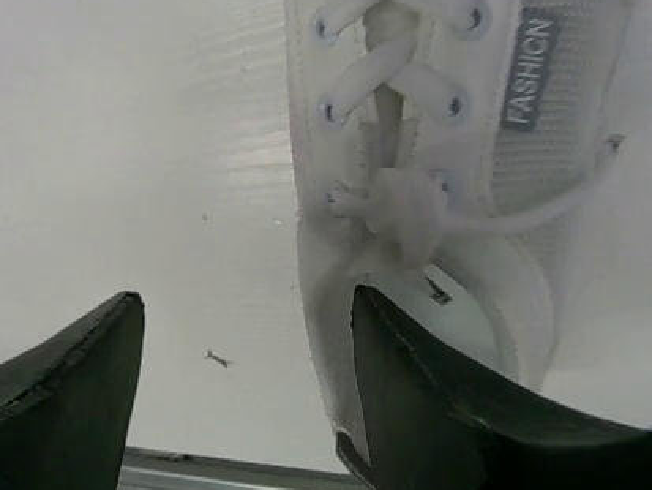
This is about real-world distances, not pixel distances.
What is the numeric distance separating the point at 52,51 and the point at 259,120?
9.5 centimetres

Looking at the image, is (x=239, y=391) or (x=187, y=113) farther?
(x=239, y=391)

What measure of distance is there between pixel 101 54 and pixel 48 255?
123mm

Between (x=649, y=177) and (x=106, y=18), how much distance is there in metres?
0.197

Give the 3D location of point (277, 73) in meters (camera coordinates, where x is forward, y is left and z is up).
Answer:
(0.220, 0.018, 0.061)

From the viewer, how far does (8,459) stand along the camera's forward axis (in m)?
0.071

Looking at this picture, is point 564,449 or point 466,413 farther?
point 466,413

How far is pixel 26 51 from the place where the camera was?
0.820ft

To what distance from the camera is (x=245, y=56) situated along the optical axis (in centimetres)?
22.0

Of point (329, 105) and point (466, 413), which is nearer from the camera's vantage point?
point (466, 413)

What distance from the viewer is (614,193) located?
0.206 m

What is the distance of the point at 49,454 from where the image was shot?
84 millimetres

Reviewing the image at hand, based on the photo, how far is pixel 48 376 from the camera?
8.9 cm

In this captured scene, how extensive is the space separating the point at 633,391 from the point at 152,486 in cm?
28.3

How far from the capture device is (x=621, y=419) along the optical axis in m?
0.249

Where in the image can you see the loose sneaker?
(438,76)

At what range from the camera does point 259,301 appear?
27.9 cm

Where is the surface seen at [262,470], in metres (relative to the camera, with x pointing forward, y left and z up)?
(0.344, 0.035, -0.123)
